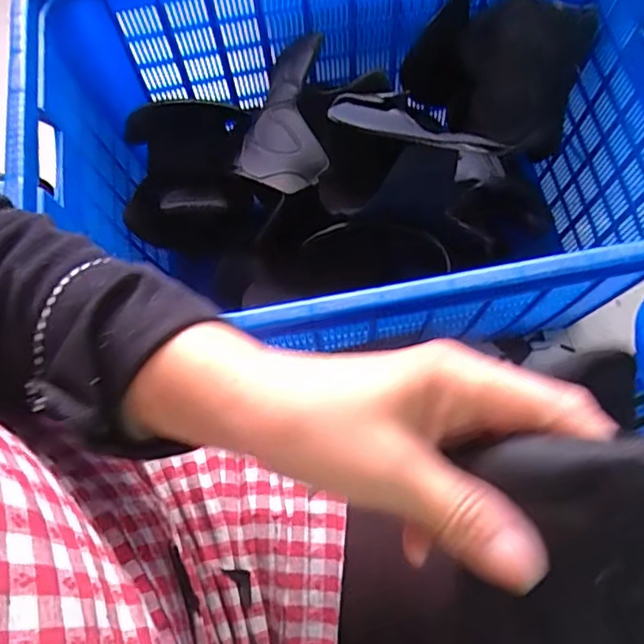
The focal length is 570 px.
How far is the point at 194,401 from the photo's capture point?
0.233m

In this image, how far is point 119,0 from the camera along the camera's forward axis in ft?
2.362

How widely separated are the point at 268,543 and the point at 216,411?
167 mm

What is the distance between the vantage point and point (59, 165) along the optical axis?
0.686 meters

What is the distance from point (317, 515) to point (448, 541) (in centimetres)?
18.0

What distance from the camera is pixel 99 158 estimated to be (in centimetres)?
77.4

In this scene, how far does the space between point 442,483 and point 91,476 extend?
201mm

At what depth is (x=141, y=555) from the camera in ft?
0.922

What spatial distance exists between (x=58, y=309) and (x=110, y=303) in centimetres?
3.2

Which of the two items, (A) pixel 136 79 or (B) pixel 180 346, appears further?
(A) pixel 136 79

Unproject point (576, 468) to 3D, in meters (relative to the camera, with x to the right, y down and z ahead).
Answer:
(0.077, 0.045, 0.173)

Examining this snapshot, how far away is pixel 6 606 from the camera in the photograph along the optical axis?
15.9 cm

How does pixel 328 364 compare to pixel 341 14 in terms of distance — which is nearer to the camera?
pixel 328 364

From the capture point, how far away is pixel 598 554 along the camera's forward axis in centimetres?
17.3

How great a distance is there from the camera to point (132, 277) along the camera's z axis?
0.257 metres

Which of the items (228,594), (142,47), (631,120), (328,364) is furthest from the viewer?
(142,47)

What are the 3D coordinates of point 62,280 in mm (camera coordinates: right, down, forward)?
(-123, -20, 268)

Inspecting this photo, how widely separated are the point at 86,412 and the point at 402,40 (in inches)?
31.54

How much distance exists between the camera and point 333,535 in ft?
1.181

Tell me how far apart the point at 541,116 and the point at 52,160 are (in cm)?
62.2

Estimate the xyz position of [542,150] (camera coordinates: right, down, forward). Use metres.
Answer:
(0.307, -0.239, 0.789)

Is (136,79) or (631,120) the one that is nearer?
(631,120)

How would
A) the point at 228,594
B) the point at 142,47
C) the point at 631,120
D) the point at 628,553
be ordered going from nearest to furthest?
1. the point at 628,553
2. the point at 228,594
3. the point at 631,120
4. the point at 142,47
